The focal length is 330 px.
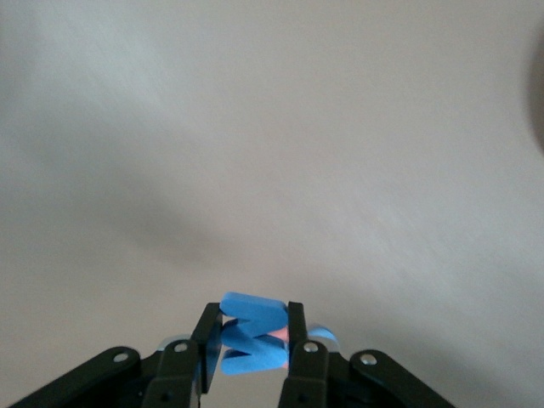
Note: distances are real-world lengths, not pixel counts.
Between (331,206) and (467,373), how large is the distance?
0.668ft

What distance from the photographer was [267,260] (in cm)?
29.0

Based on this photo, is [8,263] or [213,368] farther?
[8,263]

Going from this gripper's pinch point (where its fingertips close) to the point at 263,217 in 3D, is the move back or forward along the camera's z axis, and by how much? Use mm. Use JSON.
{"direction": "forward", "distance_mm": 123}

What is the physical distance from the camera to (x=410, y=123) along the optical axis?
11.29 inches

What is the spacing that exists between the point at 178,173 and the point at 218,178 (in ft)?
0.115

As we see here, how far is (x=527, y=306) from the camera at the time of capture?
30.2 cm

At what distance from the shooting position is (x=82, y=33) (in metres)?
0.272

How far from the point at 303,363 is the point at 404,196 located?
0.721 feet

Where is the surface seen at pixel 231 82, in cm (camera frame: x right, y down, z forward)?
(-3.7, -10.7, 27.9)

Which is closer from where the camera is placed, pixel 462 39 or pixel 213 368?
pixel 213 368

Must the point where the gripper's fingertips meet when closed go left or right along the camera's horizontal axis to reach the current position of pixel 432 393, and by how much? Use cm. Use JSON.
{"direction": "right", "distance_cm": 5.5}

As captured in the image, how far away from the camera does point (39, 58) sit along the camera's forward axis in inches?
10.70

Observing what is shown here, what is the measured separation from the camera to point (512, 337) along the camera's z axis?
0.304 m

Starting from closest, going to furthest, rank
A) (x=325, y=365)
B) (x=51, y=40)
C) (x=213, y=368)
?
1. (x=325, y=365)
2. (x=213, y=368)
3. (x=51, y=40)

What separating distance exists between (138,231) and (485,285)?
1.035 ft

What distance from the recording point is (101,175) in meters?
0.280

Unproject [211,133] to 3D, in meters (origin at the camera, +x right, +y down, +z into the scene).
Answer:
(-0.054, -0.064, 0.281)

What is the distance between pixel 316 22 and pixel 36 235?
30.2 cm

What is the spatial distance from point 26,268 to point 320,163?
0.887 ft

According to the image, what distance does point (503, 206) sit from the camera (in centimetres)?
29.5

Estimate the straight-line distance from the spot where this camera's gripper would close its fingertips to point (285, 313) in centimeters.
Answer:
3.1

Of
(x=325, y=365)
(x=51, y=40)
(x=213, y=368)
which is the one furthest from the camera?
(x=51, y=40)

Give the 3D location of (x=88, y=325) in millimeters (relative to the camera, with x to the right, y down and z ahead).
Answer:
(-164, 104, 288)

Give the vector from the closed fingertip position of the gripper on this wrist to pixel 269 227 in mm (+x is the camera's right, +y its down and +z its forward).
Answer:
(5, -45, 124)

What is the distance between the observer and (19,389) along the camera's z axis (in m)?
0.290

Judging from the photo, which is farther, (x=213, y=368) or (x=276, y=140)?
(x=276, y=140)
